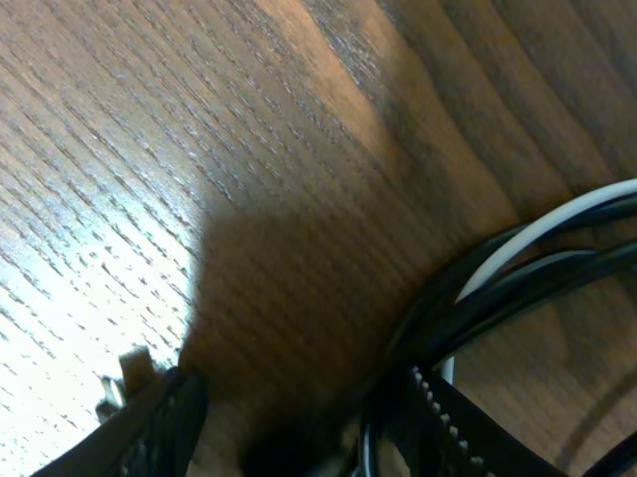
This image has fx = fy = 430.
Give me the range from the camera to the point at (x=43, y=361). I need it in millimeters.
92 mm
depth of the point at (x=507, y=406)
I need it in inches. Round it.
4 in
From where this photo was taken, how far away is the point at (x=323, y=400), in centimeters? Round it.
10 cm
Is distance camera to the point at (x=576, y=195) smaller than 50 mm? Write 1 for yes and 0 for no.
0
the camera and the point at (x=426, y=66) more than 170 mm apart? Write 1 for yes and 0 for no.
0
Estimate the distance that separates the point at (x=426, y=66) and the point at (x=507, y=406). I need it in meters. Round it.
0.08 m
